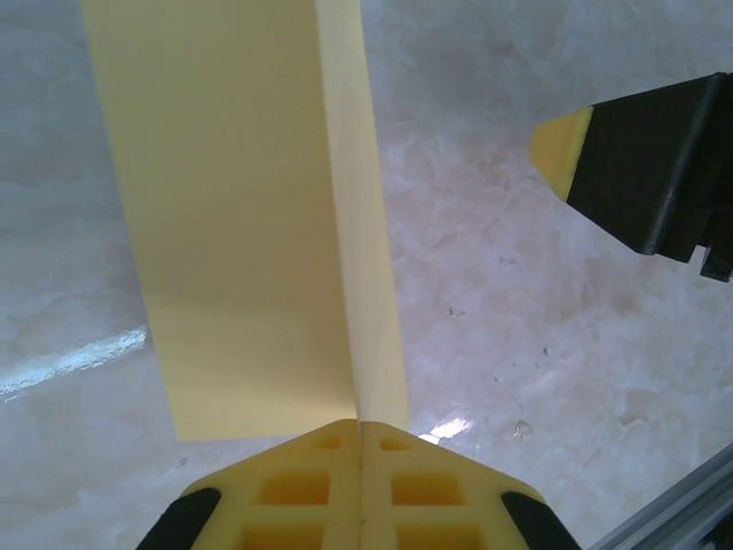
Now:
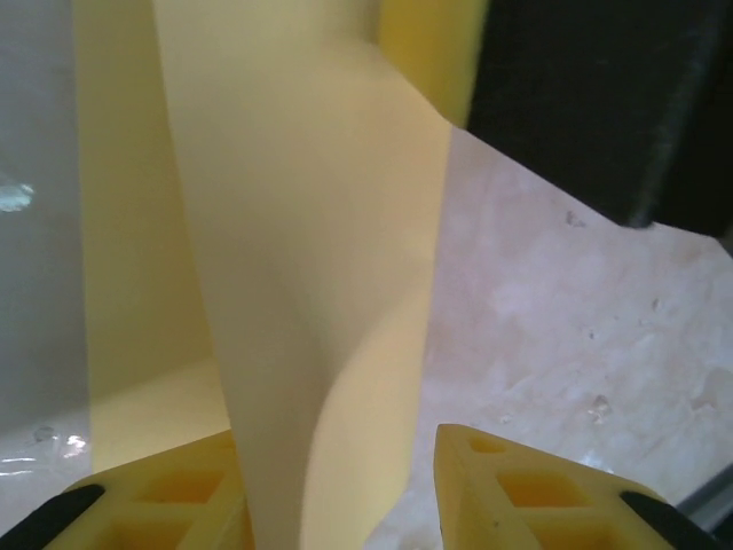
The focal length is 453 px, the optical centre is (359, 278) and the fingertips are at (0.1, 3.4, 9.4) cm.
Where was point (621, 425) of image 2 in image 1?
[549, 441]
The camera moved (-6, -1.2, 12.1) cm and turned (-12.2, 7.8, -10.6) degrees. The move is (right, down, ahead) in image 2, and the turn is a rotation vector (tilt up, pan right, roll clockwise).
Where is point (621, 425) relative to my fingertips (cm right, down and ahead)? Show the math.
Same point in image 1: (549, 441)
Lens distortion: small
With the camera's turn undone = (549, 441) rotated by (12.2, -7.8, 10.6) degrees = (451, 358)
Parallax in x = 451 - 621 = -170 px
Pixels from centre = 451 - 359 = 92 px
Depth = (focal length * move right - pixels from centre * move ahead) / parallax = (453 * (-6) - 92 * 12.1) / (-170) = (-2718 - 1113.2) / (-170) = -3831.2 / (-170) = 22.5 cm
Right of the camera ~ 13.2 cm
Down from the camera ~ 7.4 cm
Offset = (right, down, depth) - fingertips = (13.2, 7.4, 22.5) - (0.1, 3.4, 9.4) = (13.1, 4.0, 13.1) cm
Between the fingers? no
